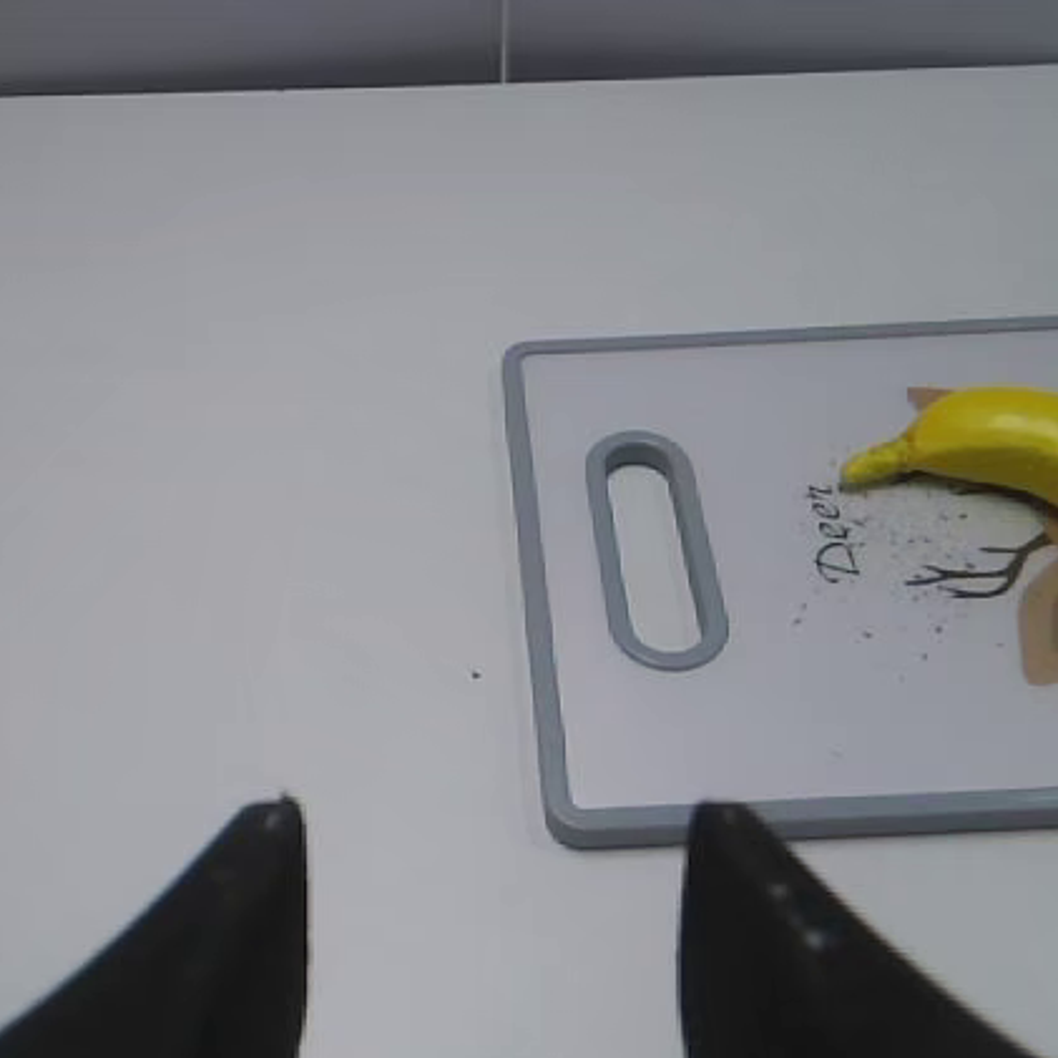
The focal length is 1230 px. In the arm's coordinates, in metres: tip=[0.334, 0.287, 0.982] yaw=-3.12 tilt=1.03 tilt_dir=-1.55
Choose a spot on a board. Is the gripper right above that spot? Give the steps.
Board: pixel (539, 606)
Spot straight below the gripper: below the picture
Gap right in the picture ≈ 0.019 m
Gap up in the picture ≈ 0.213 m
Picture right, in the arm's axes = (cos(yaw), sin(yaw)) = (cos(-3.12), sin(-3.12)) = (-1.000, -0.022)
Picture up, in the arm's axes = (-sin(yaw), cos(yaw)) = (0.022, -1.000)
Move = gap right * picture right + gap up * picture up = 0.019 * (-1.000, -0.022) + 0.213 * (0.022, -1.000) = (-0.014, -0.213) m
Goal = tip + move = (0.334, 0.287) + (-0.014, -0.213) = (0.320, 0.074) m
Distance to move = sqrt((-0.014)^2 + (-0.213)^2) = 0.213 m
Lined up (within 0.02 m)? 0.213 >= 0.02, so no
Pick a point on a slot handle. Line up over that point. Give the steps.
Slot handle: pixel (659, 556)
Spot straight below the gripper: below the picture
Gap right in the picture ≈ 0.064 m
Gap up in the picture ≈ 0.236 m
Picture right, in the arm's axes = (cos(yaw), sin(yaw)) = (cos(-3.12), sin(-3.12)) = (-1.000, -0.022)
Picture up, in the arm's axes = (-sin(yaw), cos(yaw)) = (0.022, -1.000)
Move = gap right * picture right + gap up * picture up = 0.064 * (-1.000, -0.022) + 0.236 * (0.022, -1.000) = (-0.059, -0.237) m
Goal = tip + move = (0.334, 0.287) + (-0.059, -0.237) = (0.275, 0.050) m
Distance to move = sqrt((-0.059)^2 + (-0.237)^2) = 0.244 m
Lined up before the move (within 0.02 m)? 0.244 >= 0.02, so no
